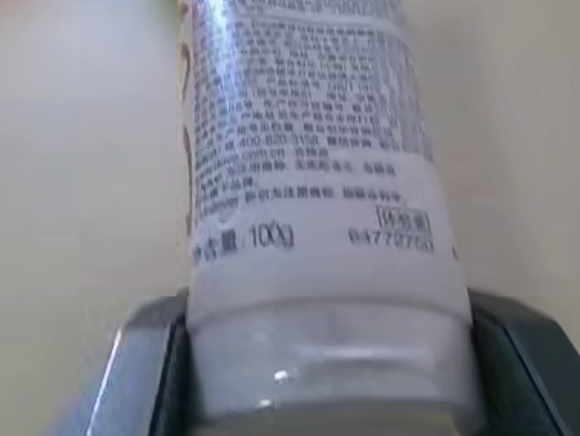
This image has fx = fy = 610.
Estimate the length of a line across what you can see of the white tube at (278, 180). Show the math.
Real size ≈ 3.6 cm
Edge pixels: (191, 185), (435, 172)
Size in the image = √((435 − 191)² + (185 − 172)²) = 244 px
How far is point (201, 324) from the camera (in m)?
0.078
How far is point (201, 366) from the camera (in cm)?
7.6
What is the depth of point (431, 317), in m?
0.076
